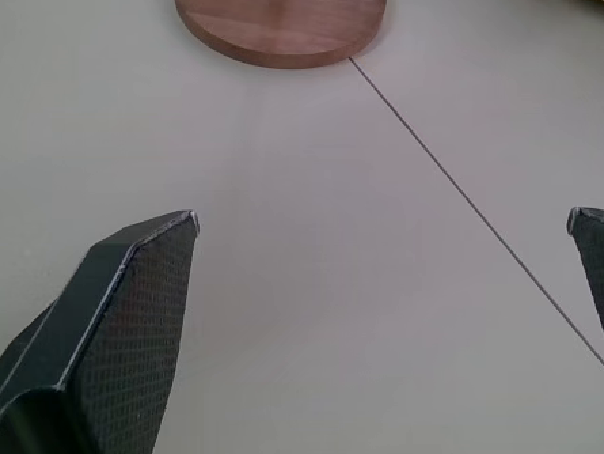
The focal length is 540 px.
proximity winner point x=595, y=275 vs point x=111, y=314: Point x=111, y=314
deeper object, point x=101, y=313 vs point x=421, y=173: Point x=421, y=173
point x=216, y=84 distance to camera: 0.308 m
point x=394, y=148 distance from viewpoint: 0.297 m
